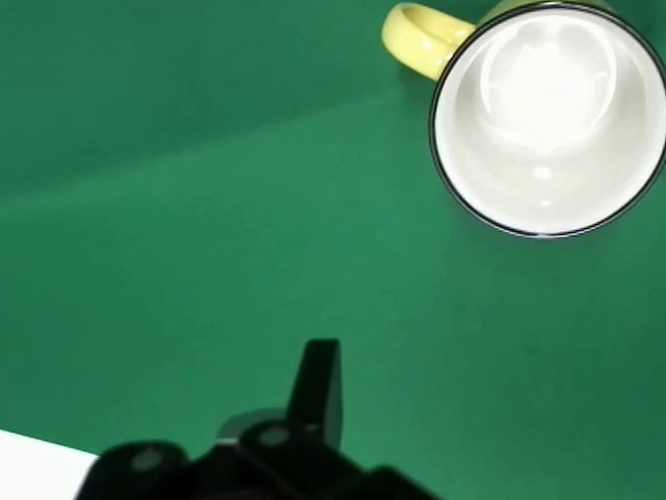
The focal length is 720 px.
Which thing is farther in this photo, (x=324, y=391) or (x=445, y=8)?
(x=445, y=8)

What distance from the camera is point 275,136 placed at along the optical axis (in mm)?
409

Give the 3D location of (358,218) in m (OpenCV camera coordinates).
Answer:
(0.015, -0.018, 0.420)

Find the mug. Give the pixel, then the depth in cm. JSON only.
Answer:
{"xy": [551, 129], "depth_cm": 34.8}

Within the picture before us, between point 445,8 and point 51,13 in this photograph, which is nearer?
point 445,8

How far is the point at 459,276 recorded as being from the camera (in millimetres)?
421

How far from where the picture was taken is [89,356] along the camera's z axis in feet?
1.723

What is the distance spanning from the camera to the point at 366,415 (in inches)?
19.23

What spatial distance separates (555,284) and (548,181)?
0.092 meters

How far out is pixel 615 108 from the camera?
32.8cm

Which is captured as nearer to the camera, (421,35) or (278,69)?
(421,35)

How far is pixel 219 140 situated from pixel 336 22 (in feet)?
0.319

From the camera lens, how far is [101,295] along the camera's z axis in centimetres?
49.6

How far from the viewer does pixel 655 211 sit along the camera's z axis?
37.2 cm

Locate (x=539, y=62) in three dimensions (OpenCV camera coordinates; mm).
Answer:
(97, -88, 334)

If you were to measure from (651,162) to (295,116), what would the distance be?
19.6 centimetres

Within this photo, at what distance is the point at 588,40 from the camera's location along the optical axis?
324 mm

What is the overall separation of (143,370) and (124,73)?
0.211 m
